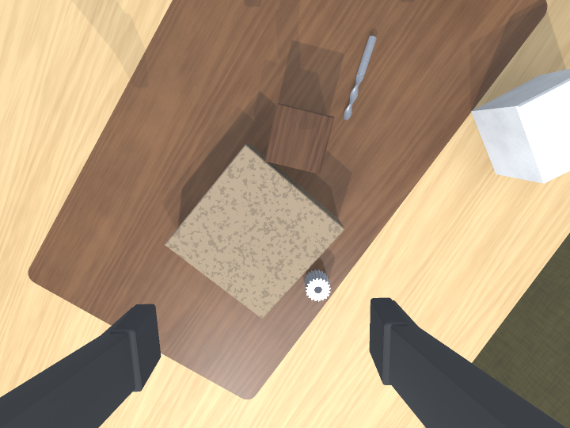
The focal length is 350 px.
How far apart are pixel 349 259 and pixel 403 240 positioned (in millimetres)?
48

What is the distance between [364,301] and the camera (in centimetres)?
30.8

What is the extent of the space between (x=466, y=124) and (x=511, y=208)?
82 mm

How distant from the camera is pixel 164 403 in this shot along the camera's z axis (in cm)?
33.1

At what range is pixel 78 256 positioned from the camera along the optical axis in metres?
0.296

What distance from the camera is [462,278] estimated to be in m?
0.303

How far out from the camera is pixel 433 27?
25.6cm

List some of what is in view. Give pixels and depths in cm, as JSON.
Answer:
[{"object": "box", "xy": [255, 231], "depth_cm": 25.7}, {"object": "gear", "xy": [317, 280], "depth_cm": 28.2}, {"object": "block", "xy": [298, 138], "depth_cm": 23.5}]

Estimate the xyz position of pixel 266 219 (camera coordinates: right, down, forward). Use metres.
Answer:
(-0.014, 0.004, 0.255)

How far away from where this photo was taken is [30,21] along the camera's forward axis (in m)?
0.255

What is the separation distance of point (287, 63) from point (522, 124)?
0.542ft

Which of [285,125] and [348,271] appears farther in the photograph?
[348,271]

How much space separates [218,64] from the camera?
262mm

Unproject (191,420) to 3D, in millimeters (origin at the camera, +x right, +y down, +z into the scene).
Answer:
(-91, 201, 336)

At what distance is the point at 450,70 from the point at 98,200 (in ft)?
0.979

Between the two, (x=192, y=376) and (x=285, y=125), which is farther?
(x=192, y=376)

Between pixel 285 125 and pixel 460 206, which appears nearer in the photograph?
pixel 285 125

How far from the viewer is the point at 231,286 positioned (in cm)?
26.7
